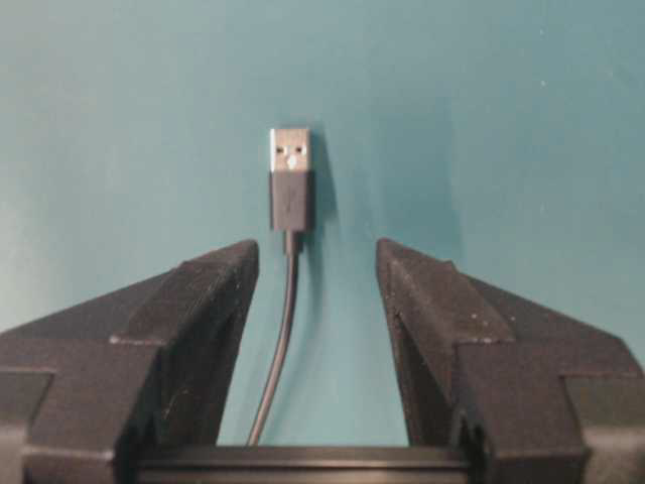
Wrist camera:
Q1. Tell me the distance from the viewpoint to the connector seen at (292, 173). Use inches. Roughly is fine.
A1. Depth: 8 in.

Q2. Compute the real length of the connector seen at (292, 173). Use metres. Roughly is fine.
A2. Somewhere around 0.03 m.

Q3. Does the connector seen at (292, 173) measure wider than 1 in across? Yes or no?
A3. No.

